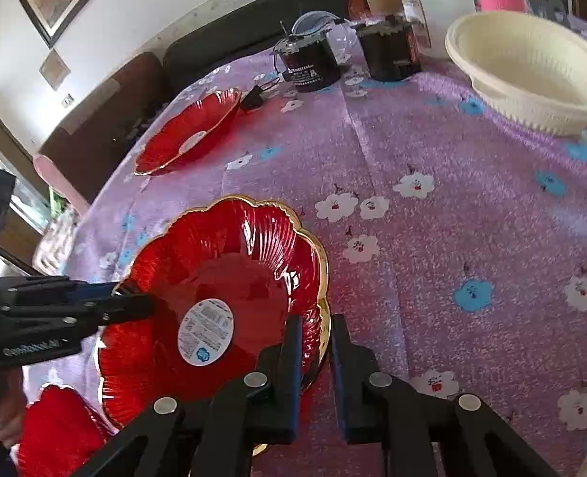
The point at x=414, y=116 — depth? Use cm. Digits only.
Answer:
20.3
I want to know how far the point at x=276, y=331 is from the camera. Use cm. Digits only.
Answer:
14.9
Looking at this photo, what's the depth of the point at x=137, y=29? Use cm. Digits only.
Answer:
129.7
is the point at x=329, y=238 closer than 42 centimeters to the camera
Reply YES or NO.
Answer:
YES
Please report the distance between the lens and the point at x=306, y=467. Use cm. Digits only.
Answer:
9.8
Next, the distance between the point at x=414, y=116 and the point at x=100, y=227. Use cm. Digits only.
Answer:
38.0
